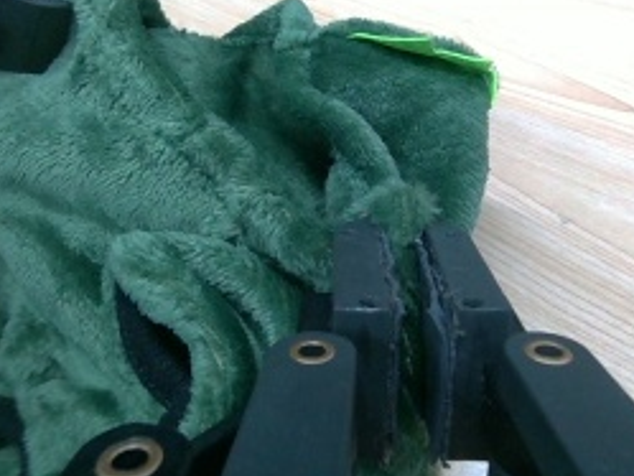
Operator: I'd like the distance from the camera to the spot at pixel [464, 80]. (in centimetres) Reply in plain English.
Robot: Its depth is about 13.4 centimeters.
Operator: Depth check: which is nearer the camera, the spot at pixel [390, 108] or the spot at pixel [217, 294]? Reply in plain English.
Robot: The spot at pixel [217, 294], I think.
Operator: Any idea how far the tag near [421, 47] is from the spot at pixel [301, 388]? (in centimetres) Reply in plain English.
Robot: Best guess: 9.4 centimeters.
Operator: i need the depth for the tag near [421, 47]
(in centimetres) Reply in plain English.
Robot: The tag near [421, 47] sits about 12.9 centimeters away.
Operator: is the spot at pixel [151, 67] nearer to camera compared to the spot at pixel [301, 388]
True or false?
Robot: False
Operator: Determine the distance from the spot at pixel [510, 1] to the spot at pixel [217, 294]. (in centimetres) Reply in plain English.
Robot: Roughly 23.6 centimeters.
